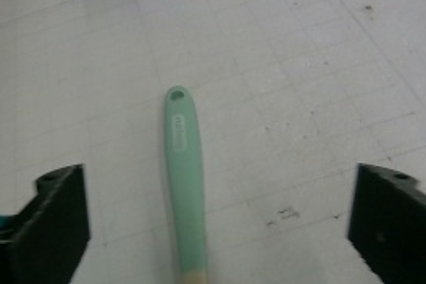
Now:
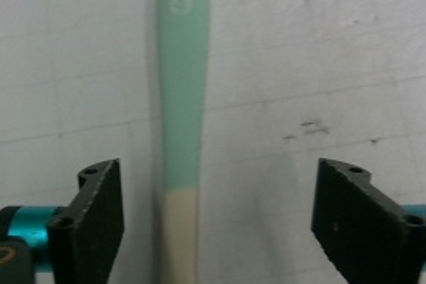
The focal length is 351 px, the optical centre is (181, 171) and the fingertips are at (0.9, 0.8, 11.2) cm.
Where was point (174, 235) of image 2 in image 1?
out of view
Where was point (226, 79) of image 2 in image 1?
[219, 189]
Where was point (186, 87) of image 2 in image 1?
[191, 199]
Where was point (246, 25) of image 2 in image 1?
[227, 151]
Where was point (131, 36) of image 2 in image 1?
[149, 171]
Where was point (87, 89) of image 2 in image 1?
[122, 210]
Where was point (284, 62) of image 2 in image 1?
[258, 171]
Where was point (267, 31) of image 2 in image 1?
[242, 153]
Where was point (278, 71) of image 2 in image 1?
[255, 178]
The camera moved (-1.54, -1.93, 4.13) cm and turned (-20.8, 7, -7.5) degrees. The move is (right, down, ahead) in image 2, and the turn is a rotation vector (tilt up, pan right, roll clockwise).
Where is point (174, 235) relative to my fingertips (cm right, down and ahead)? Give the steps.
Match in image 1: out of view, so can't triangulate
Estimated depth ≈ 11.7 cm
Right of the camera = (x - centre x) * depth / focal length = (174 - 181) * 11.7 / 351 = -0.2 cm
Down from the camera = (y - centre y) * depth / focal length = (235 - 171) * 11.7 / 351 = 2.1 cm
Offset = (right, down, depth) - fingertips = (-0.2, 2.1, 11.7) - (0.9, 0.8, 11.2) = (-1.1, 1.3, 0.5) cm
Between the fingers? maybe
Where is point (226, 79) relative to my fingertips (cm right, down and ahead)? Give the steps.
Match in image 1: (219, 189)
Lens distortion: small
Corrected for the turn = (219, 189) rotated by (20.8, -7, 7.5) degrees = (182, 61)
Disparity in x = 182 - 226 = -44 px
Pixels from centre = 182 - 181 = 1 px
Depth = (focal length * move right - pixels from centre * move ahead) / disparity = (351 * (-1.54) - 1 * 4.13) / (-44) = (-540.54 - 4.13) / (-44) = -544.67 / (-44) = 12.4 cm
Right of the camera = (x - centre x) * depth / focal length = (226 - 181) * 12.4 / 351 = 1.6 cm
Down from the camera = (y - centre y) * depth / focal length = (79 - 171) * 12.4 / 351 = -3.3 cm
Offset = (right, down, depth) - fingertips = (1.6, -3.3, 12.4) - (0.9, 0.8, 11.2) = (0.7, -4.1, 1.2) cm
Between the fingers? no
